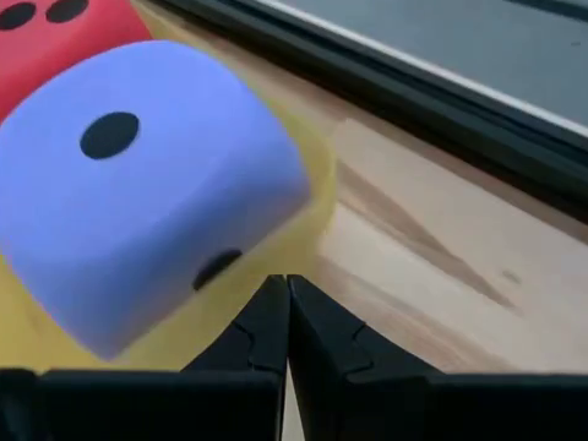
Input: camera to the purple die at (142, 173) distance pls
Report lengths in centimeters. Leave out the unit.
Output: 10.0
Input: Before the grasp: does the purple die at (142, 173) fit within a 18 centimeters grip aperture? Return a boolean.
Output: True
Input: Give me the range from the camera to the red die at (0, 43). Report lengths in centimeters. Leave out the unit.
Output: 14.8
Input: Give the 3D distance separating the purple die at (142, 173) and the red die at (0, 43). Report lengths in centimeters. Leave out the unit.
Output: 9.9
